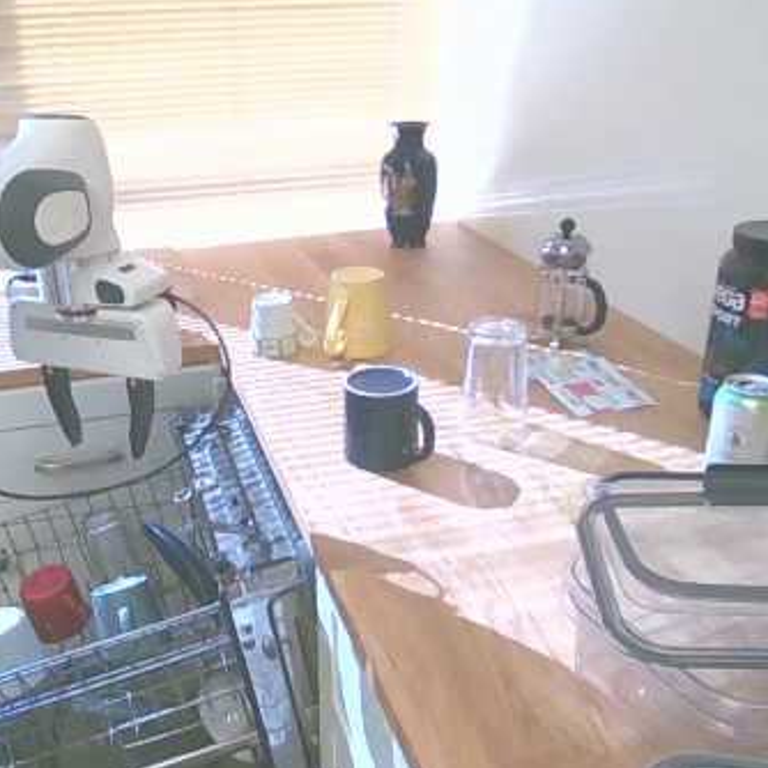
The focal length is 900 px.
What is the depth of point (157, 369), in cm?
87.9
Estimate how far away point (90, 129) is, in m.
0.84
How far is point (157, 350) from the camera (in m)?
0.87
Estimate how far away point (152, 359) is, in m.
0.88
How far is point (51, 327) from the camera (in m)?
0.93
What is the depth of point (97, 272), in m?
0.86
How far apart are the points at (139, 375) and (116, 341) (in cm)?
4.2
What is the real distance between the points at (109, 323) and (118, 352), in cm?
3.1
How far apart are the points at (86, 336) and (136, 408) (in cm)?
8.8
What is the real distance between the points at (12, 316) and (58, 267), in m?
0.12
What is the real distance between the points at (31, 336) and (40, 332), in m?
0.02
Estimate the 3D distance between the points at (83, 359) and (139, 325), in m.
0.10
